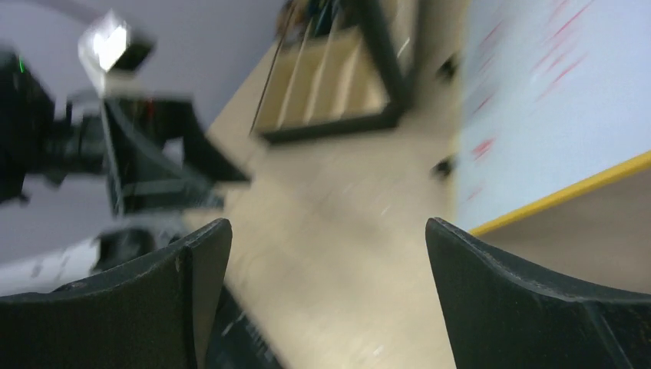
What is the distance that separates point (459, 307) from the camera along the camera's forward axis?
0.112 metres

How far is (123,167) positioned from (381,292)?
0.283 meters

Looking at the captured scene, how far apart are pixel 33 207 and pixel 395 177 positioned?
0.675 m

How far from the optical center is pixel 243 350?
441 millimetres

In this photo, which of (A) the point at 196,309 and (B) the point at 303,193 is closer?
(A) the point at 196,309

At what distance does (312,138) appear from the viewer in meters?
0.522

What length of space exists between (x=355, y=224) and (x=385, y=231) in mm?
43

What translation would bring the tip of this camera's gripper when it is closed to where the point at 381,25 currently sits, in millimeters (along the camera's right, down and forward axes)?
(49, -171, 165)

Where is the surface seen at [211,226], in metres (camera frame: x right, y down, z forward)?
(-0.046, 0.014, 0.129)

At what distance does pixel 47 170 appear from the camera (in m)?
0.269

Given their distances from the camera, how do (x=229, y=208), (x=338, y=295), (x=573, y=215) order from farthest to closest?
(x=229, y=208), (x=338, y=295), (x=573, y=215)

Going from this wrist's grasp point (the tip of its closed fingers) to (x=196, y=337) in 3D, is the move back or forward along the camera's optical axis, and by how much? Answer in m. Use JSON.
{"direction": "back", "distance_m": 0.039}

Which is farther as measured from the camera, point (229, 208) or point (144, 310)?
point (229, 208)

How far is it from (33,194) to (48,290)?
32.4 cm

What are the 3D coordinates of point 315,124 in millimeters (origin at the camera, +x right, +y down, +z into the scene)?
(-24, -95, 489)

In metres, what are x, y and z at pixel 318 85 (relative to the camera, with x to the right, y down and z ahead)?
(-0.020, -0.154, 0.492)

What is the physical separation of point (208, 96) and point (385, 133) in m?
0.445

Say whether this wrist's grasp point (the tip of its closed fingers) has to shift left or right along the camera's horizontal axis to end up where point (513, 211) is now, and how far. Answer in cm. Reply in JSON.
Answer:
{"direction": "right", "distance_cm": 13.4}

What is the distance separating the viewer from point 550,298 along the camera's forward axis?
66 mm

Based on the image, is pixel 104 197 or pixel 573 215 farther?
pixel 104 197

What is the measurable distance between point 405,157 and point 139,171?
296 mm

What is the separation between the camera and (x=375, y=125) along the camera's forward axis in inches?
18.11

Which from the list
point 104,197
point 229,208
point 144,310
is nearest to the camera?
point 144,310

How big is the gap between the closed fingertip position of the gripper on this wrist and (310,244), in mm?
309

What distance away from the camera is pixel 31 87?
26.3 cm

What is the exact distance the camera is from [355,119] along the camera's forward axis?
459 mm

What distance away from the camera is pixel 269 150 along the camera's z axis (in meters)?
0.568
